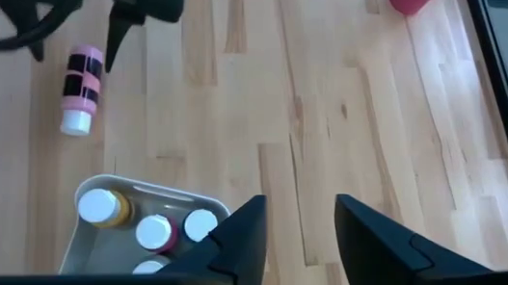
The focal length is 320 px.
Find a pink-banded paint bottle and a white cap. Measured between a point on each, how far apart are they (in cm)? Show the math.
Pink-banded paint bottle: pixel (83, 76), depth ≈ 33.9 cm
White cap: pixel (200, 220), depth ≈ 26.3 cm
Difference in the image plane ≈ 20.4 cm
Depth difference = 33.9 - 26.3 = 7.6 cm
Straight-line distance = √(difference in the image plane² + depth difference²) = √(20.4² + 7.6²) = 21.8 cm
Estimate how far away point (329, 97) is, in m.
0.44
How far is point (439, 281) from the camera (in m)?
0.05
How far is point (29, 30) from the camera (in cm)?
27.8
